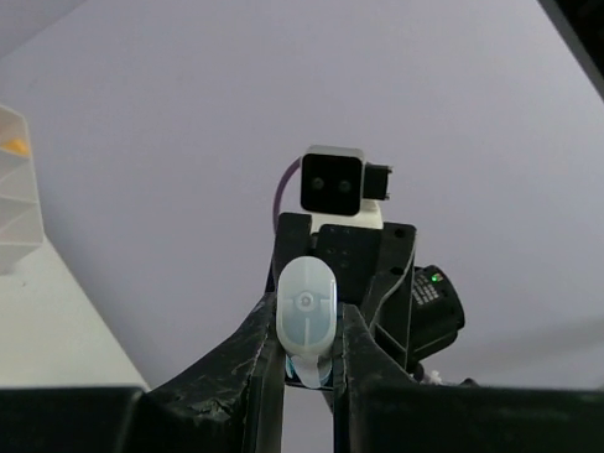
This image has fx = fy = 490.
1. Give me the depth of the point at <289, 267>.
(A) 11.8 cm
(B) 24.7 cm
(A) 11.8 cm
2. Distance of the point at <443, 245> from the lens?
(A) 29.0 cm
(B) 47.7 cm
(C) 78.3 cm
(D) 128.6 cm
(C) 78.3 cm
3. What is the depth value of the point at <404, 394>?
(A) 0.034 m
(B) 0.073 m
(A) 0.034 m
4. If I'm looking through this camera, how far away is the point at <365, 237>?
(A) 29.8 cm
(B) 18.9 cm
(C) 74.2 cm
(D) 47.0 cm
(A) 29.8 cm
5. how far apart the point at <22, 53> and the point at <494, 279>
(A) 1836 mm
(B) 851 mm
(B) 851 mm
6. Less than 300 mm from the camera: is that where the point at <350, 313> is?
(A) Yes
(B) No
(A) Yes
